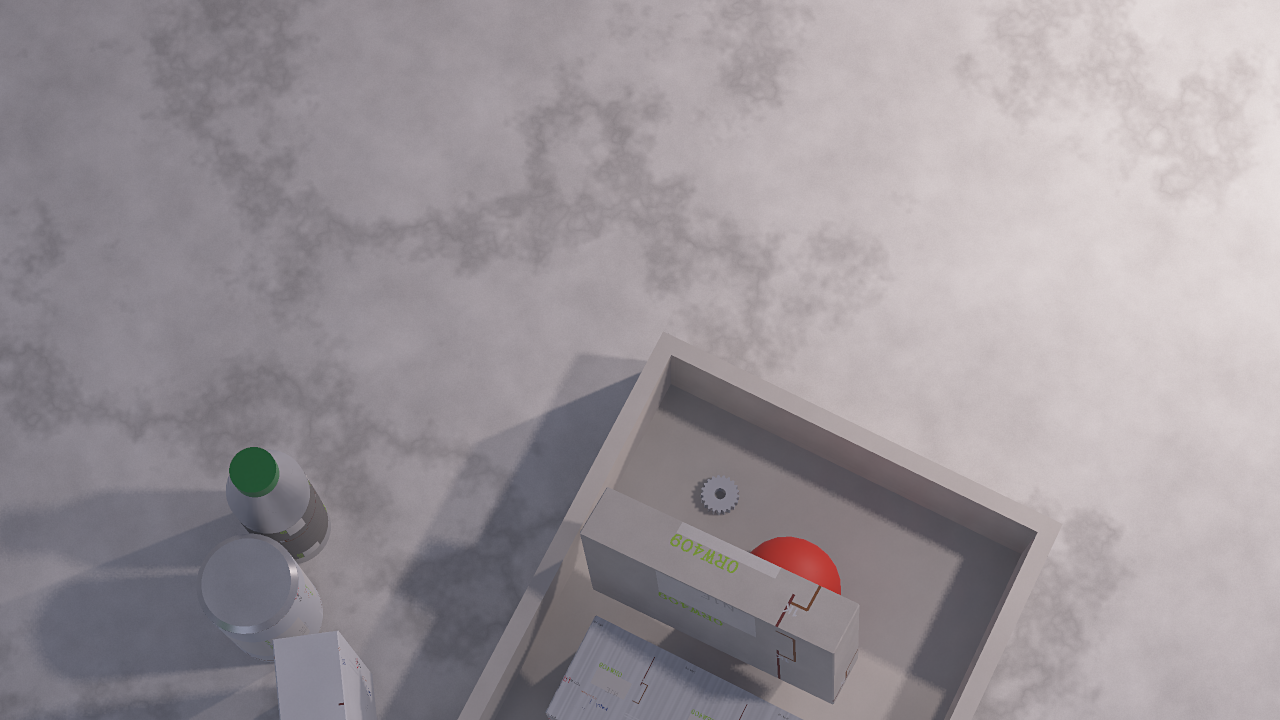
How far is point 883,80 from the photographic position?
5.571ft

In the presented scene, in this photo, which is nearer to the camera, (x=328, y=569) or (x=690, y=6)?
(x=328, y=569)

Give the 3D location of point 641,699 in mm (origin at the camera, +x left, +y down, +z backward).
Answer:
(-1, 222, -1488)

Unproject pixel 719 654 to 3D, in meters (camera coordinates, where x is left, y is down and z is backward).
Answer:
(-0.055, 0.204, -1.572)

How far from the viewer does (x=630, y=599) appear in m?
1.509

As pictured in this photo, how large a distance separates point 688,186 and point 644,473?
0.221m

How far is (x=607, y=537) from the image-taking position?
1.448 meters

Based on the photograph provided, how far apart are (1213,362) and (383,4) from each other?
2.196 feet

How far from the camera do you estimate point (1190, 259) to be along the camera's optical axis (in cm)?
165.5

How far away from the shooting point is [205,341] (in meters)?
1.643

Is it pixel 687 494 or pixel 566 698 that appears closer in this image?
pixel 566 698

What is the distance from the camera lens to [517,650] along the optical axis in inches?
59.46

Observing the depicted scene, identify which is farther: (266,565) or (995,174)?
(995,174)

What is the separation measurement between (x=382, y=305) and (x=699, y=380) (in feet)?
0.800

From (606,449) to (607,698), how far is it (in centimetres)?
16.9

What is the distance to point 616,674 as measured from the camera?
1.493 metres

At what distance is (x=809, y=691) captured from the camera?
148.1cm

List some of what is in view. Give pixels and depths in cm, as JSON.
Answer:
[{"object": "gear", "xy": [720, 503], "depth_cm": 159.3}, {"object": "box", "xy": [721, 595], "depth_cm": 142.3}]
